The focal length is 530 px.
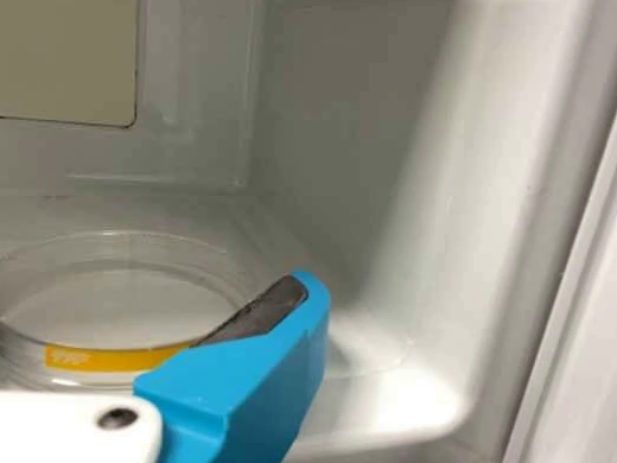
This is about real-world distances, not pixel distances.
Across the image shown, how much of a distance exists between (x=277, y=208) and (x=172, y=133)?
89mm

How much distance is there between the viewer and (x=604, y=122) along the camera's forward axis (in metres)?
0.137

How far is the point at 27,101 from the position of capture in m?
0.307

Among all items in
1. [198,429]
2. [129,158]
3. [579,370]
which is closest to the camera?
[198,429]

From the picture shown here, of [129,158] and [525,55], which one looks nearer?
[525,55]

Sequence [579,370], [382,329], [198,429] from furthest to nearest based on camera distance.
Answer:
[382,329], [579,370], [198,429]

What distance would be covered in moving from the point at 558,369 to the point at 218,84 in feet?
0.863

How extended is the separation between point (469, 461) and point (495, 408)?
1.8 centimetres

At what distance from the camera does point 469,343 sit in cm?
15.9

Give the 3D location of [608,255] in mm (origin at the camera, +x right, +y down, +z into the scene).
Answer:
(73, 6, 134)

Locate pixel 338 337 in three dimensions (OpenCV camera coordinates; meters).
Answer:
(0.011, 0.038, 0.190)

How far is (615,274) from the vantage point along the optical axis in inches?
5.23

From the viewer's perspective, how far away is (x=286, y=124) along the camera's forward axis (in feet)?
0.991

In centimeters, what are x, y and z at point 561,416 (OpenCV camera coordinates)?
(6.6, 4.8, 14.4)

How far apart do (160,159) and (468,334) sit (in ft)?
0.799

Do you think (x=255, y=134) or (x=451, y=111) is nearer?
(x=451, y=111)

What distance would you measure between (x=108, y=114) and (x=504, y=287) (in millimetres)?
261

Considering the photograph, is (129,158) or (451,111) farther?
(129,158)

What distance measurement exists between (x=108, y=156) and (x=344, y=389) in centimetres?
23.7

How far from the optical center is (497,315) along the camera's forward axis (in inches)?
6.05

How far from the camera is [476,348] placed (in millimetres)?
158

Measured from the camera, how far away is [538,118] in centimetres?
14.1

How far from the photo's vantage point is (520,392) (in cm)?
16.0
